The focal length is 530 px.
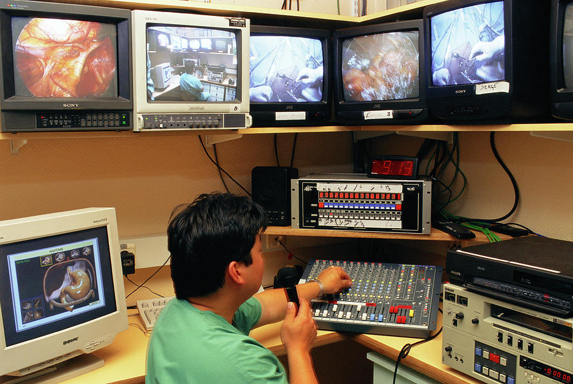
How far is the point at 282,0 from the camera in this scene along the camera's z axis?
7.77ft

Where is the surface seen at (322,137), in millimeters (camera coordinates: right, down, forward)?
(171, -261, 2510)

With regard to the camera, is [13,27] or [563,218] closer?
[13,27]

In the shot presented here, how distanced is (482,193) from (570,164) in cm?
38

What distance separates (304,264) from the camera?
247cm

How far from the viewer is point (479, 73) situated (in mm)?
1634

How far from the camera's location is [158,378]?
1.17m

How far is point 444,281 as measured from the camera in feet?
7.13

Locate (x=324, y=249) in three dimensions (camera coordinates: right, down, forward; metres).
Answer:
(0.18, 0.28, 2.55)

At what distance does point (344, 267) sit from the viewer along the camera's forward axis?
1967 millimetres

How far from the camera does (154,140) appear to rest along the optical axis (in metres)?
2.10

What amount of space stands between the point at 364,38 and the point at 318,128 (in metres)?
0.38

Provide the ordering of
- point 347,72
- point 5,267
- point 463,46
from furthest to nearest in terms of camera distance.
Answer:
point 347,72, point 463,46, point 5,267

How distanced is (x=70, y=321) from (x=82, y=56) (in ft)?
2.53

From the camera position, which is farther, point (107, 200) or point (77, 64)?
point (107, 200)

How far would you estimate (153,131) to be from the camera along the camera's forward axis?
1.71m

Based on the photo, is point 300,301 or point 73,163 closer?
point 300,301

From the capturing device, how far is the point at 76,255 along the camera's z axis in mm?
1552

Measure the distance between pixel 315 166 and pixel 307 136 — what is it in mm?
150

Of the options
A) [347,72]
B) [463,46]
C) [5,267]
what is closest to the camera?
[5,267]

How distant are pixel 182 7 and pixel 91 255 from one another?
2.80 feet

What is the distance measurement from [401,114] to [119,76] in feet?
3.20

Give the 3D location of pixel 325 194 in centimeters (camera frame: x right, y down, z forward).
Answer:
(15, 1, 200)
